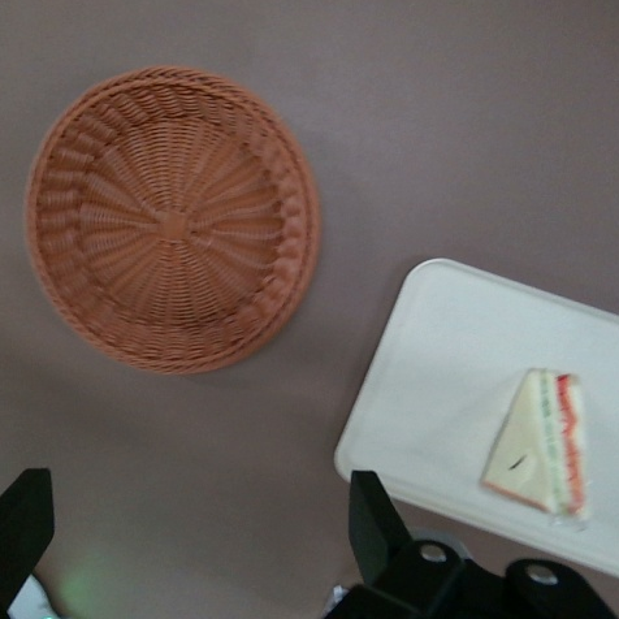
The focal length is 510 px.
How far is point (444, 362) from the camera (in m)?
0.534
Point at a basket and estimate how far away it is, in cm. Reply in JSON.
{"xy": [171, 219], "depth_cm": 52.7}
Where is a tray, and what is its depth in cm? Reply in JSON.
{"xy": [436, 373], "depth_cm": 53.8}
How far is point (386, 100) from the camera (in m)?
0.492
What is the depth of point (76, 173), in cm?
51.9
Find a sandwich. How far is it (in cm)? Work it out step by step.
Position in the image: (541, 444)
Edges: (529, 504), (576, 382)
Size in the image = sqrt((576 - 529)^2 + (504 - 382)^2) = 131 px
Physical size: about 14.6 cm
Depth = focal length * physical size / size in the image = 510 * 14.6 / 131 = 56.8 cm
